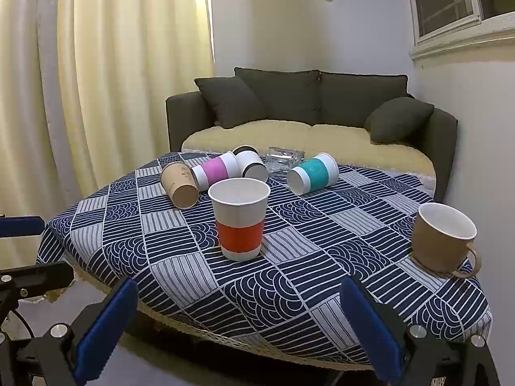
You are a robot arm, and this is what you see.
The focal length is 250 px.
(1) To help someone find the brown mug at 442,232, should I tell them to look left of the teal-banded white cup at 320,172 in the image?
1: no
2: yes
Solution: 1
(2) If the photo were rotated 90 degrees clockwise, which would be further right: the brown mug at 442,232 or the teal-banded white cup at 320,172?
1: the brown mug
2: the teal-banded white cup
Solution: 2
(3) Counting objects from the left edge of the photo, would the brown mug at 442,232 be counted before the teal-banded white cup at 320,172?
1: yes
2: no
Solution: 2
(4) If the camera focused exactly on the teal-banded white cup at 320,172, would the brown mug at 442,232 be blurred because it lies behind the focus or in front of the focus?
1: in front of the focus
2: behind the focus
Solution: 1
